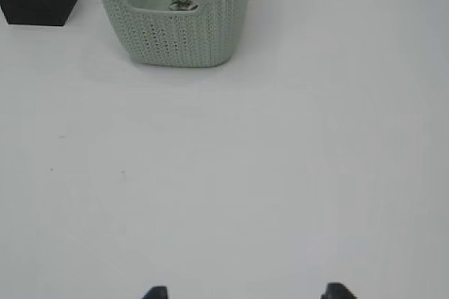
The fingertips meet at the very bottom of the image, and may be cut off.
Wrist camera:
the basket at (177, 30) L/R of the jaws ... Left
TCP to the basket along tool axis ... 16 inches
